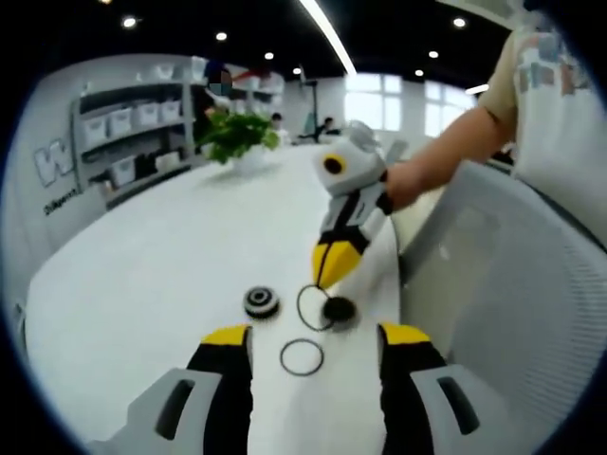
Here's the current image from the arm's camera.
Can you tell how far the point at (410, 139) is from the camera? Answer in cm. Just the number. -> 423.5
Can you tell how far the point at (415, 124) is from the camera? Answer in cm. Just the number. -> 401.7
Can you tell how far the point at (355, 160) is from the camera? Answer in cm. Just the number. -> 20.9
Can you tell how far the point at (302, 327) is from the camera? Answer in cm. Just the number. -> 20.8
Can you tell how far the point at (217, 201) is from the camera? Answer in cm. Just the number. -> 56.0
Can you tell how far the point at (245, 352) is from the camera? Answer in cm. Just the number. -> 8.1
